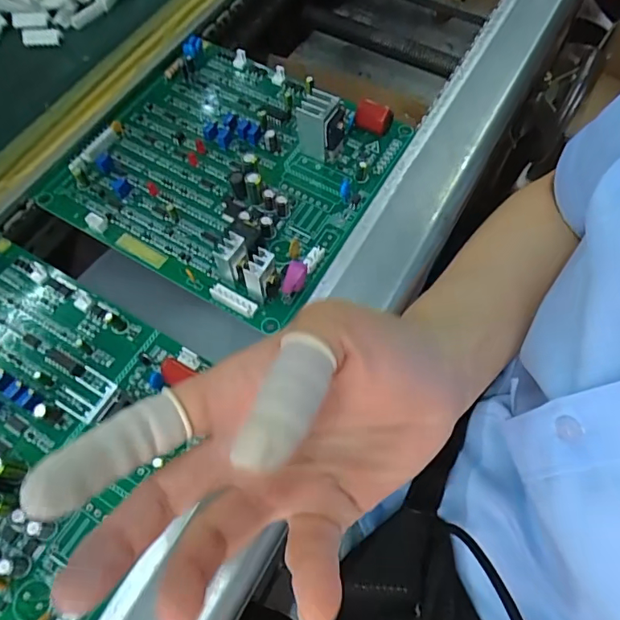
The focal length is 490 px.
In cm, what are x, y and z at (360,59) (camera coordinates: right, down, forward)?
(5.2, -25.7, 50.4)

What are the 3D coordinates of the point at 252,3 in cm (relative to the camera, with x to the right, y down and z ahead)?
(-4.9, -26.5, 42.4)

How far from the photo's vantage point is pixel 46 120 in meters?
0.32

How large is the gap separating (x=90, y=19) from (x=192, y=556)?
40.0 cm

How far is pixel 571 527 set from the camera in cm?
19.6

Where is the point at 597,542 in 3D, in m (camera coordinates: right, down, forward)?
(0.108, 0.087, 0.185)

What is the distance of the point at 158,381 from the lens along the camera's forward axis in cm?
25.3

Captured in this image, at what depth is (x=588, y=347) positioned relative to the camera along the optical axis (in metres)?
0.20

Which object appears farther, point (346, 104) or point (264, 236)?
point (346, 104)

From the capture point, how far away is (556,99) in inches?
17.20

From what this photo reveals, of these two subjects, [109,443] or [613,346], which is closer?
[109,443]

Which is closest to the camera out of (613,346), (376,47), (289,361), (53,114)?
(289,361)

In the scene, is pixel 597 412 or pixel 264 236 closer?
pixel 597 412

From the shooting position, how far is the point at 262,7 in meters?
0.44

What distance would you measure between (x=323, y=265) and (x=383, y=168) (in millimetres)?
83

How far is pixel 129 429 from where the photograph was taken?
0.524 feet

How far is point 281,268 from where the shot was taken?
0.29 meters

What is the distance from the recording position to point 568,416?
197 millimetres

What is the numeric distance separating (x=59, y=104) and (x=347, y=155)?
19.5 centimetres

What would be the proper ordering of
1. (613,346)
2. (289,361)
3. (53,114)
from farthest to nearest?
(53,114)
(613,346)
(289,361)

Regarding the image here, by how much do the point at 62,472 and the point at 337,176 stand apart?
0.24 meters

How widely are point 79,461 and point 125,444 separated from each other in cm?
1.4

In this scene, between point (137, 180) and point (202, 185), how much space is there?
0.04 meters
